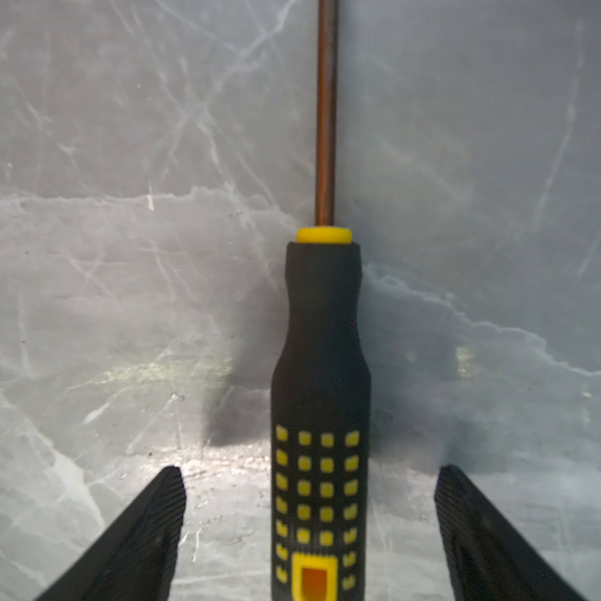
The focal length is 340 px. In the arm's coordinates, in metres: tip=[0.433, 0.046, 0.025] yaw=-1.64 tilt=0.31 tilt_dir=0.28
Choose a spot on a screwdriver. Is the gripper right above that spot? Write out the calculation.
Screwdriver: at (322, 374)
Where the gripper would land: (314, 485)
Error right in the picture ≈ 0.004 m
Error up in the picture ≈ 0.035 m
Picture right, in the arm's axes = (cos(yaw), sin(yaw)) = (cos(-1.64), sin(-1.64)) = (-0.069, -0.998)
Picture up, in the arm's axes = (-sin(yaw), cos(yaw)) = (0.998, -0.069)
Move = error right * picture right + error up * picture up = 0.004 * (-0.069, -0.998) + 0.035 * (0.998, -0.069) = (0.035, -0.006) m
Goal = tip + move = (0.433, 0.046) + (0.035, -0.006) = (0.468, 0.040) m
Distance to move = sqrt(0.035^2 + (-0.006)^2) = 0.036 m
Lined up (within 0.02 m)? 0.036 >= 0.02, so no
